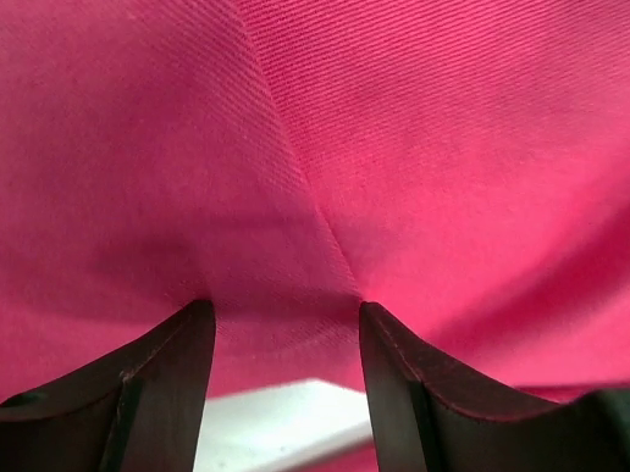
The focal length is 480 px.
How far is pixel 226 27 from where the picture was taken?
4.20 inches

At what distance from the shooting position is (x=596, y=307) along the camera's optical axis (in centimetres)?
16.8

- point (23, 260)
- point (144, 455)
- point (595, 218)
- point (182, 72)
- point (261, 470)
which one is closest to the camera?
point (144, 455)

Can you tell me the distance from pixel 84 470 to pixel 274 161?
84 mm

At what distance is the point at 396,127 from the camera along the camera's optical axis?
12.9 centimetres

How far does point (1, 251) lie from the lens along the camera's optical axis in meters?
0.129

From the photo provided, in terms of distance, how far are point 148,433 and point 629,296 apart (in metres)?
0.163

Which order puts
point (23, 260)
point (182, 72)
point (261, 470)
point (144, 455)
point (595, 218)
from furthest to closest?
1. point (261, 470)
2. point (595, 218)
3. point (23, 260)
4. point (182, 72)
5. point (144, 455)

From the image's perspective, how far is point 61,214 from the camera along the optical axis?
0.126 m

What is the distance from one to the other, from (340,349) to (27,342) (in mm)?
102

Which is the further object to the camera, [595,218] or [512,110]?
[595,218]

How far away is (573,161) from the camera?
0.467 ft

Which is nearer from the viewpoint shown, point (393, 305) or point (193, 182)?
point (193, 182)

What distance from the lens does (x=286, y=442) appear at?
19.6 cm

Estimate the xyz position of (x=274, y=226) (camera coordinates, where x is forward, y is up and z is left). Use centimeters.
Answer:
(13.5, 0.3, 1.2)

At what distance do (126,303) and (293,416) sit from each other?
0.086 m

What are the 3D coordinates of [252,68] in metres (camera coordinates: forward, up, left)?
(0.112, 0.039, 0.015)

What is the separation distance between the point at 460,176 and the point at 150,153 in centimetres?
8.5

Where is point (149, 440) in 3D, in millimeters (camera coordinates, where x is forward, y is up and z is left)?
(86, -38, 31)

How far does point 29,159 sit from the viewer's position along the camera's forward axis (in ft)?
0.385

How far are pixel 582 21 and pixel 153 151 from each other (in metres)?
0.112

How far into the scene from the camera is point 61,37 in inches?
4.09

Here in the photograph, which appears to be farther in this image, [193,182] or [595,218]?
[595,218]
